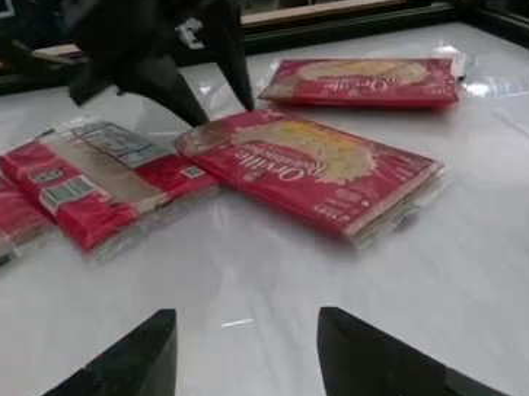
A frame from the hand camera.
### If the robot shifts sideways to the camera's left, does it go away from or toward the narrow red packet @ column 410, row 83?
Away from.

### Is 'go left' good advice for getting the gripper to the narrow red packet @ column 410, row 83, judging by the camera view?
No.

